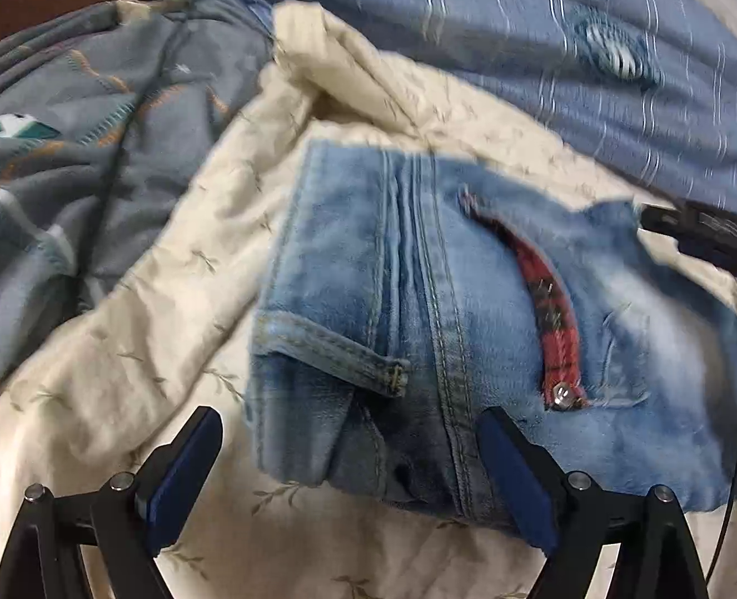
- pixel of the cream leaf-print sheet: (125,357)
- farther item, the point at (446,226) vs the point at (386,466): The point at (446,226).
- the point at (91,449) depth estimate: 8.1 cm.
